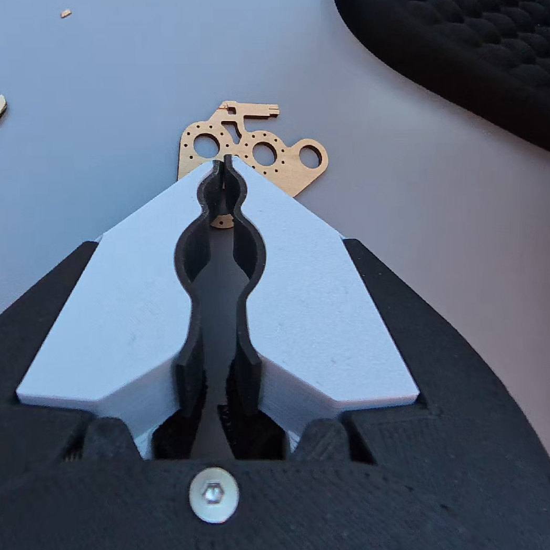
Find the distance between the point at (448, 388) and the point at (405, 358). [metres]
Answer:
0.007 m
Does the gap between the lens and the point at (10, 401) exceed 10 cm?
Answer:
no
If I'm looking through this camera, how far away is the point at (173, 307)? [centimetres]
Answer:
8.0 cm
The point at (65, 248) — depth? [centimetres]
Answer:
12.9 cm
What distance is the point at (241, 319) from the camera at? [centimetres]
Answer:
8.0 cm
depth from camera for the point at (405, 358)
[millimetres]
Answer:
77 mm
